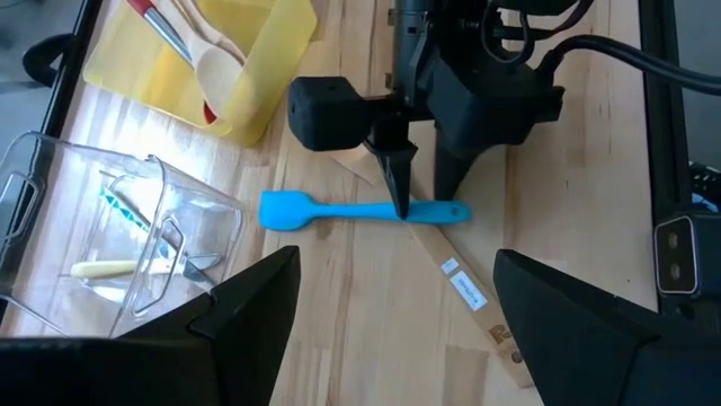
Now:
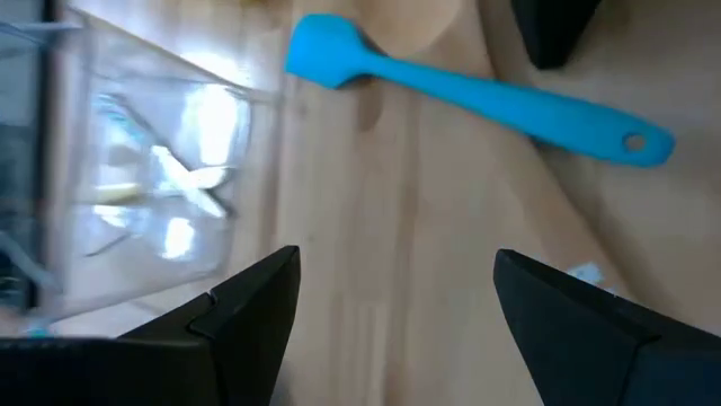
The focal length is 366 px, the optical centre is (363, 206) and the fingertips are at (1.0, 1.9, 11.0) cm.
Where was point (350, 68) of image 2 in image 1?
[306, 216]
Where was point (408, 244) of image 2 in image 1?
[345, 311]
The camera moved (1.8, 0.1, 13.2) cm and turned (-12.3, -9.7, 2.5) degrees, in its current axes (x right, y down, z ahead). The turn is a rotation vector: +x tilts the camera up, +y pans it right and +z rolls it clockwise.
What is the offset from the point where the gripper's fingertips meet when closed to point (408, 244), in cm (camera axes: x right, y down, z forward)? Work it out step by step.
In image 1: (345, 311)
Lens distortion: small, but the point shifts too little to triangulate reliably
Depth ≈ 19.1 cm
Right of the camera = (x − centre x) × depth ÷ focal length = (408 − 363) × 19.1 ÷ 366 = 2.3 cm
Down from the camera = (y − centre y) × depth ÷ focal length = (244 − 206) × 19.1 ÷ 366 = 2.0 cm
Offset = (right, down, depth) − fingertips = (2.3, 2.0, 19.1) − (1.0, 1.9, 11.0) = (1.3, 0.1, 8.1) cm
Between the fingers? no
